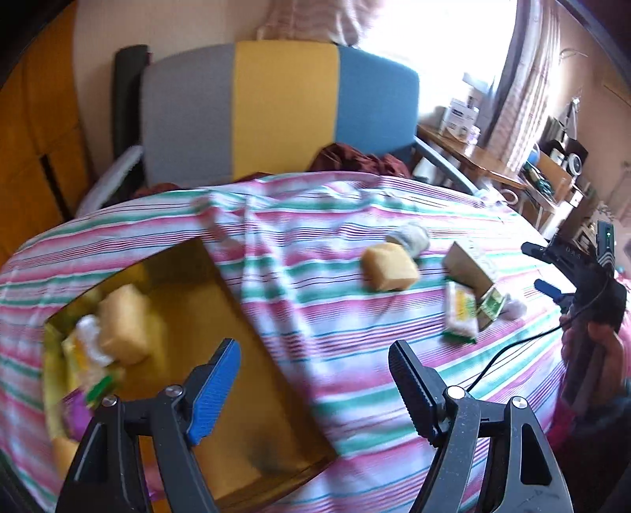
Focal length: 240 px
Depth estimate for the spot at (214, 456), please. Tell me briefly.
Answer:
I'd estimate 167 millimetres.
distance the spot at (248, 469) and the spot at (214, 456)
Tell me briefly.
Answer:
Close to 34 millimetres.
the spot at (372, 447) further from lens than the spot at (179, 338)
Answer:
No
Camera distance of the spot at (248, 469)? Tell me briefly.
Answer:
Around 165 millimetres.
Looking at this photo, is the spot at (256, 188) farther from the camera than the spot at (351, 309)?
Answer:
Yes
I need the actual distance from the spot at (179, 338) to the spot at (476, 266), not the on-screen one. Tell me briefly.
Answer:
About 420 millimetres apart.
What's the range from the camera to the spot at (476, 266)? Tell me briefly.
Answer:
Around 314 millimetres.
